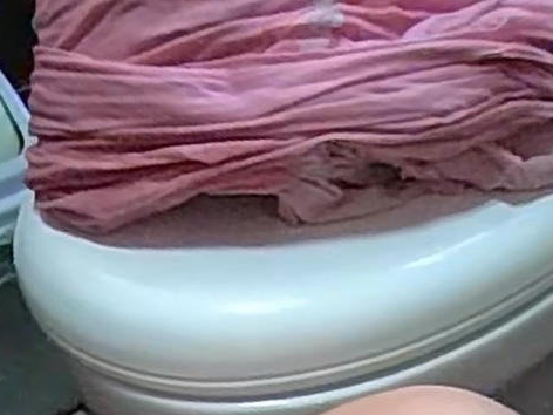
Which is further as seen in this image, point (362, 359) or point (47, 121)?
point (47, 121)

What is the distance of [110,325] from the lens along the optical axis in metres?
0.480

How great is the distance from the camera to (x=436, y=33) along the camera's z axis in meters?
0.440

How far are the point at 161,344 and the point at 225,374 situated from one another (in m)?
0.038

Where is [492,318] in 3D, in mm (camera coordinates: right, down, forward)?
(117, 60, 466)

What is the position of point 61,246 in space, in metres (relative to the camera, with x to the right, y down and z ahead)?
(-0.121, 0.022, 0.511)

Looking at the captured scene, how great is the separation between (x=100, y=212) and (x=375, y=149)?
0.492 ft

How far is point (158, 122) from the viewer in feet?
1.487

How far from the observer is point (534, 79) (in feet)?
1.462

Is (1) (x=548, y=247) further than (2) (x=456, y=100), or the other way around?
(1) (x=548, y=247)

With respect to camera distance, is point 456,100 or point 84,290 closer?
point 456,100

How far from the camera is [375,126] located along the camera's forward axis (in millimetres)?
423

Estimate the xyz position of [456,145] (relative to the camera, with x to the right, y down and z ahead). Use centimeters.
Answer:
(9.2, -3.1, 44.2)

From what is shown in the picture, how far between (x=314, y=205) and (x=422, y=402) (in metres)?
0.146

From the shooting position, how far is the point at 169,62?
0.451m

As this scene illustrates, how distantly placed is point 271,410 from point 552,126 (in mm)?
216

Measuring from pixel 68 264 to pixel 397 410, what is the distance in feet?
0.747

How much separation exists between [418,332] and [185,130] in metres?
0.156

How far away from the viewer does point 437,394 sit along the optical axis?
362mm

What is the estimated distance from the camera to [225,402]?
0.455 metres

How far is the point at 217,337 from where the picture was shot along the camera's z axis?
455 millimetres
